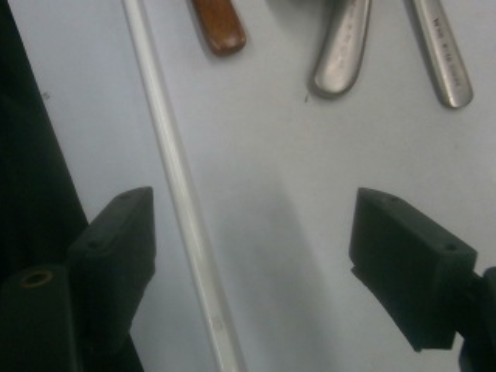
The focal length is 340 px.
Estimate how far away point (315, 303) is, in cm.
13.7
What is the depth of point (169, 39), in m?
0.14
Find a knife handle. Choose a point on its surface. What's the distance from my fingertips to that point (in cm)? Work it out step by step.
Where the fingertips would meet: pixel (249, 205), depth ≈ 11.2 cm
Knife handle: pixel (223, 34), depth ≈ 13.3 cm
Ahead = object depth − fingertip depth = 13.3 − 11.2 = 2.1 cm
Right of the fingertips ≈ -0.8 cm
Down from the fingertips ≈ -6.6 cm
Total distance = √(ahead² + right² + down²) = √(2.1² + (-0.8)² + (-6.6)²) = 7.0 cm
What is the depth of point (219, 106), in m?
0.14
